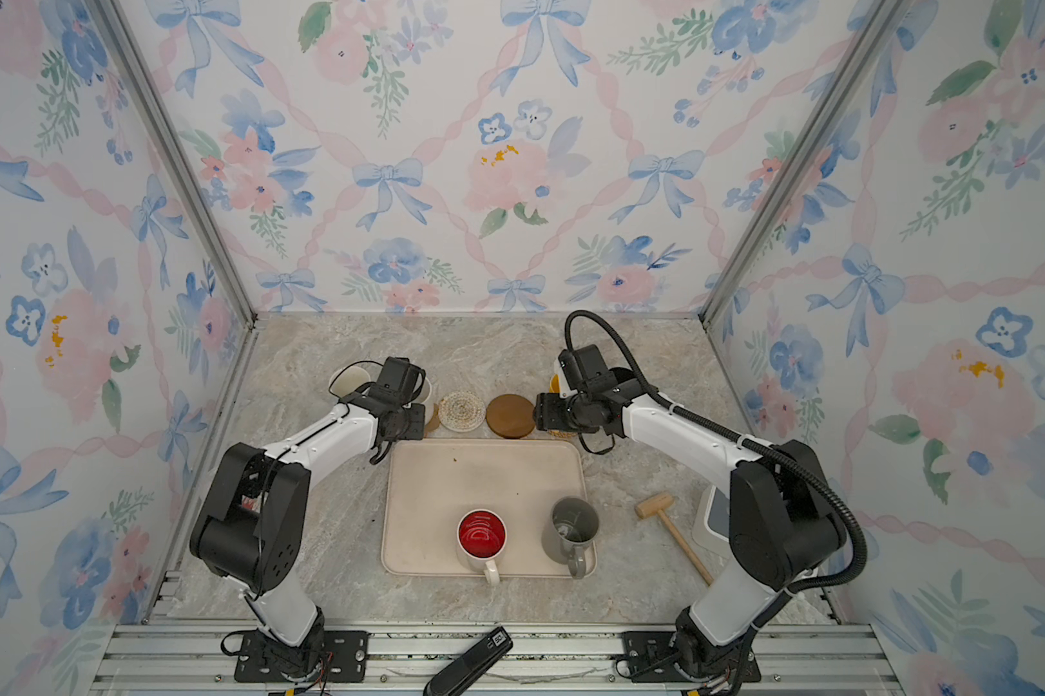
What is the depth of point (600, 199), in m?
1.020
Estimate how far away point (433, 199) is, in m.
1.018
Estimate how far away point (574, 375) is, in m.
0.755
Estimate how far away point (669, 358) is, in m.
1.149
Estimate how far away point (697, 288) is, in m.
1.213
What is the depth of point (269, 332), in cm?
120.1
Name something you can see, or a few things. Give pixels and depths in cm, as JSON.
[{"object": "grey mug", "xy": [570, 524], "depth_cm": 87.4}, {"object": "multicolour woven rope coaster", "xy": [460, 413], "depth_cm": 103.7}, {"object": "black handheld device", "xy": [493, 645], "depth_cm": 73.3}, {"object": "beige serving tray", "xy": [522, 480], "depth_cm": 95.9}, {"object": "wooden mallet", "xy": [657, 503], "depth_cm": 90.1}, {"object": "red interior white mug", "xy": [482, 533], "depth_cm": 86.3}]
